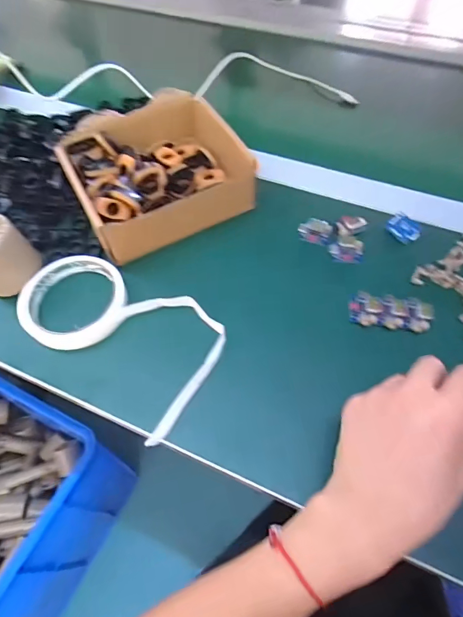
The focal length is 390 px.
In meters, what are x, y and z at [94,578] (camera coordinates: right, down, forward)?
(-0.296, 0.582, 0.850)

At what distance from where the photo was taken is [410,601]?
0.359 metres

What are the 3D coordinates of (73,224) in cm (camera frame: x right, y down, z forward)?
(-16.7, -8.9, 41.7)

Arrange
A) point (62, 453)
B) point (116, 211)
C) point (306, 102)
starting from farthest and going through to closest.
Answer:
point (306, 102), point (62, 453), point (116, 211)

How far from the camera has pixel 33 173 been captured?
17.52 inches

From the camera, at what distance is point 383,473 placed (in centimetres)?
23.2

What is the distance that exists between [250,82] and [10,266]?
1115 millimetres

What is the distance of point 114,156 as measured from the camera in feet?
1.379

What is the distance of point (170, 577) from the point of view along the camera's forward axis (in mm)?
872

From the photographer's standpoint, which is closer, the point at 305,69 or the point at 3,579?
the point at 3,579

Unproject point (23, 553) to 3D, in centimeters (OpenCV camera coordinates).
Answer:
(-31.0, 36.6, 58.8)

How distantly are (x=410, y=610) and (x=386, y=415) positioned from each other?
0.791 feet

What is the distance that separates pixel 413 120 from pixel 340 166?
274 mm

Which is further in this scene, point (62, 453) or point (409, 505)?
point (62, 453)

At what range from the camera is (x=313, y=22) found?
101.5 cm

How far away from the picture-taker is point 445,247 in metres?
0.380

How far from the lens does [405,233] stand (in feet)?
1.261

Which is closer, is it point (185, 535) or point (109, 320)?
point (109, 320)

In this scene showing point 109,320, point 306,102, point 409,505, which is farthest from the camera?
point 306,102

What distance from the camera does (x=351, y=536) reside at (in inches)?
8.98

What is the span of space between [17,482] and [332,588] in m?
0.816

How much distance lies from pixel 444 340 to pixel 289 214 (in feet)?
0.657

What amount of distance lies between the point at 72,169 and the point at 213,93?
1.120 m
